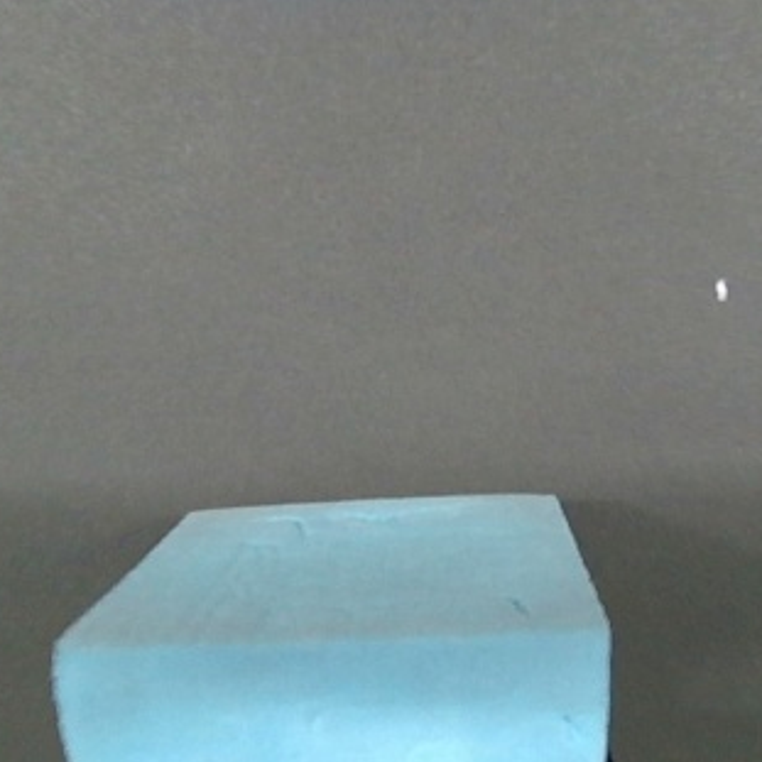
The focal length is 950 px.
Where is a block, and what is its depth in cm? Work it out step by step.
Pixel: (322, 689)
Edges: (58, 706), (606, 675)
Span in pixels = sqrt((606 - 58)^2 + (706 - 675)^2) = 549 px
Actual span ≈ 6.0 cm
Distance from the camera = focal length * actual span / span in pixels = 950 * 6.0 / 549 = 10.4 cm
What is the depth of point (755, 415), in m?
0.172
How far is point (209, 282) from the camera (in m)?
0.170
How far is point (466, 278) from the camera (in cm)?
16.9
